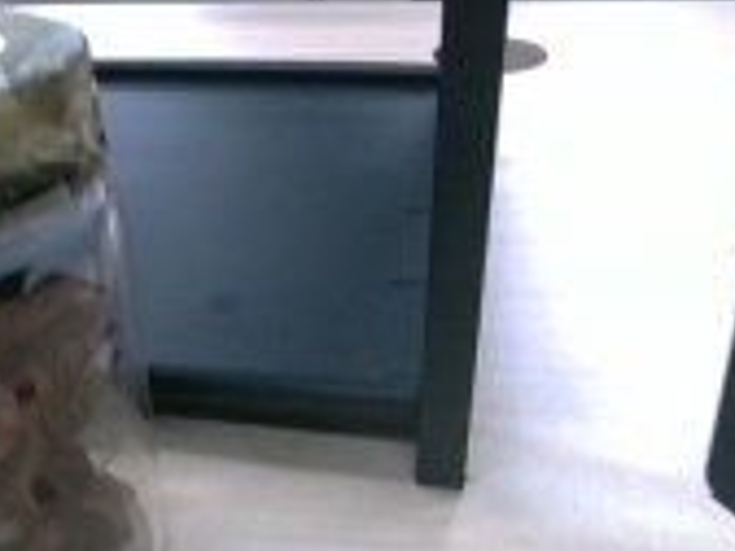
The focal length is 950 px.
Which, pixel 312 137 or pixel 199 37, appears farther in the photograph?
pixel 199 37

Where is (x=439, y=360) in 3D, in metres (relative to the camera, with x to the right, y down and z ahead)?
(0.015, 0.019, 0.226)

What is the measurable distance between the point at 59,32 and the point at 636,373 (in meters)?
0.200

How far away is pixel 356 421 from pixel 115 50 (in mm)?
349

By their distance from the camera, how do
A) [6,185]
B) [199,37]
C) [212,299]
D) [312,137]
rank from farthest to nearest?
1. [199,37]
2. [312,137]
3. [212,299]
4. [6,185]

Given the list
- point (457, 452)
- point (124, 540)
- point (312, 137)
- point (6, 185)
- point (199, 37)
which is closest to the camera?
point (6, 185)

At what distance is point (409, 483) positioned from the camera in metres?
0.251

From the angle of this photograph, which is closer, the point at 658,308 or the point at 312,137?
the point at 658,308

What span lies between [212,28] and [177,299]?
1.063ft

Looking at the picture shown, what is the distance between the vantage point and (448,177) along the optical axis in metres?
0.201

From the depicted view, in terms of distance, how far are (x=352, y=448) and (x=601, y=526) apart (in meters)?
0.063

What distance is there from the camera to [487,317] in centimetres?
31.8

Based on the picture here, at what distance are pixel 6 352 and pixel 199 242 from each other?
0.166m

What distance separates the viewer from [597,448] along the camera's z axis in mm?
266

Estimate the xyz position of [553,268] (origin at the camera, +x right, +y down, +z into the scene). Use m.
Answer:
(0.061, -0.003, 0.346)

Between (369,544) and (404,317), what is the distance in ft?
0.251

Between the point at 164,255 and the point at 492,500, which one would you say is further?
the point at 164,255

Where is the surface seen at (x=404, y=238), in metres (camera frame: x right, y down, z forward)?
(0.011, -0.013, 0.329)

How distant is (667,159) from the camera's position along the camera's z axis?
0.422 metres

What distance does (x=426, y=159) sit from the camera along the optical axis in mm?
380

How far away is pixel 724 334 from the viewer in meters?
0.314

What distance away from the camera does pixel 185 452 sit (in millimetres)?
256

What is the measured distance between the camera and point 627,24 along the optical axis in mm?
570
